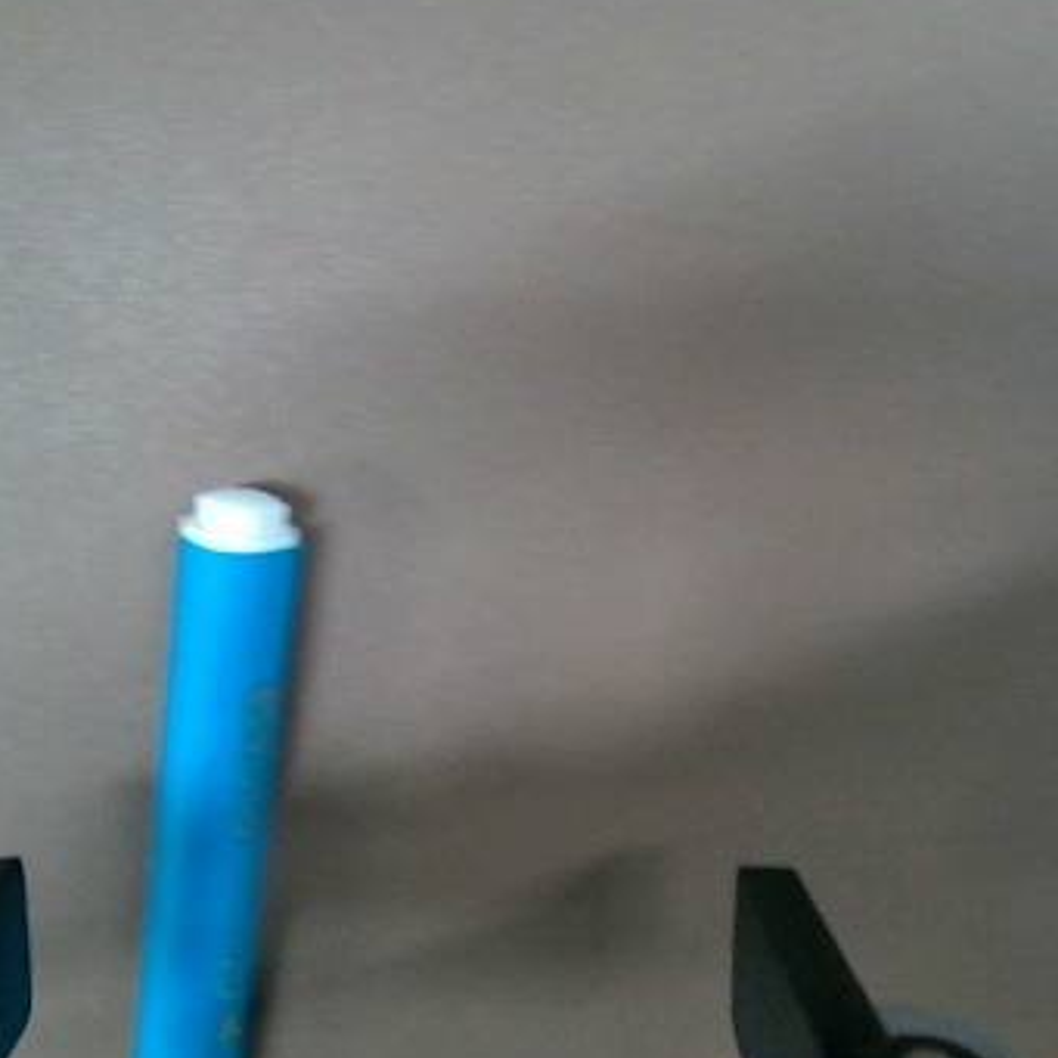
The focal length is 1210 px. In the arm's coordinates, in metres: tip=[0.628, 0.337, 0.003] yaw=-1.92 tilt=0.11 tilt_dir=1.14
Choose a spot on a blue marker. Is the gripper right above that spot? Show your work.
Blue marker: at (221, 842)
Going straight down, the gripper lands at: (407, 859)
Gap right in the image ≈ -0.025 m
Gap up in the image ≈ 0.006 m
Image right, in the arm's axes = (cos(yaw), sin(yaw)) = (cos(-1.92), sin(-1.92)) = (-0.342, -0.940)
Image up, in the arm's axes = (-sin(yaw), cos(yaw)) = (0.940, -0.342)
Move = gap right × image right + gap up × image up = -0.025 × (-0.342, -0.940) + 0.006 × (0.940, -0.342) = (0.014, 0.021) m
Target = tip + move = (0.628, 0.337) + (0.014, 0.021) = (0.642, 0.358) m
Length of the move = √(0.014² + 0.021²) = 0.025 m
Lined up (within 0.02 m)? 0.025 ≥ 0.02, so no
